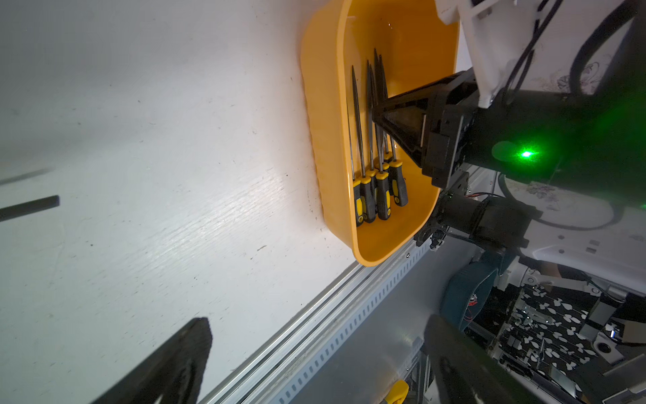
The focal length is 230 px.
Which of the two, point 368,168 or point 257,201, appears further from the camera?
point 368,168

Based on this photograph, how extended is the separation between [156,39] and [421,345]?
2.798ft

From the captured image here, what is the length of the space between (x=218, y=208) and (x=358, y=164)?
6.54 inches

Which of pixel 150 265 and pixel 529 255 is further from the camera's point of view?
pixel 529 255

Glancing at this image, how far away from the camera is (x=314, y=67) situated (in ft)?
0.578

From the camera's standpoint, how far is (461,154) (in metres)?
0.184

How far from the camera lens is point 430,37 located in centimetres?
24.0

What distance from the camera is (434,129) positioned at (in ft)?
0.598

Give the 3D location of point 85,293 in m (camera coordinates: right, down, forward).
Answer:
(-0.160, 0.060, 0.154)

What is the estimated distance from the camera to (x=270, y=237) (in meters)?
0.235

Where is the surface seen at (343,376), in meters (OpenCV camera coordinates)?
(0.046, 0.314, 0.427)

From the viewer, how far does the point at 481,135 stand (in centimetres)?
17.6

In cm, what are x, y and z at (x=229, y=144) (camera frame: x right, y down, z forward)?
(-7.3, -4.2, 18.3)

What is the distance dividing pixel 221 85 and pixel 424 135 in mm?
169

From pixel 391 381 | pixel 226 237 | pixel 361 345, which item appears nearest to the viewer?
pixel 226 237

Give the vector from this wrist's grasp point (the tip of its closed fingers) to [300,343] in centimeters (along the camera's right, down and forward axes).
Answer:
(-2.7, 14.0, 22.3)

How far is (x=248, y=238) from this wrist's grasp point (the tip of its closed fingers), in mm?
142

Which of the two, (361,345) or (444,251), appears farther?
(444,251)

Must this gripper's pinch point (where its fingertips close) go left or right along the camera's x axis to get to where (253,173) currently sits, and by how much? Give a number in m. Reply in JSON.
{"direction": "left", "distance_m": 0.060}

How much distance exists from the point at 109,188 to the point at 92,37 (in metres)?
0.080

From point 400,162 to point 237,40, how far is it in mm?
216

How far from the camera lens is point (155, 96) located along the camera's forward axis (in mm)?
147

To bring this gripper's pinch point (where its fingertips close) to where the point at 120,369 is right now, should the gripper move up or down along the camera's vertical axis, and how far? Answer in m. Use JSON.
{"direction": "down", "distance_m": 0.078}

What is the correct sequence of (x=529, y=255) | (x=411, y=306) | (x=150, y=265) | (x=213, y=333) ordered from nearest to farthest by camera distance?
1. (x=150, y=265)
2. (x=213, y=333)
3. (x=529, y=255)
4. (x=411, y=306)

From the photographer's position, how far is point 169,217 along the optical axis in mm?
172

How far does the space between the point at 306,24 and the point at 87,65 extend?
0.154m

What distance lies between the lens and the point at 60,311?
148 millimetres
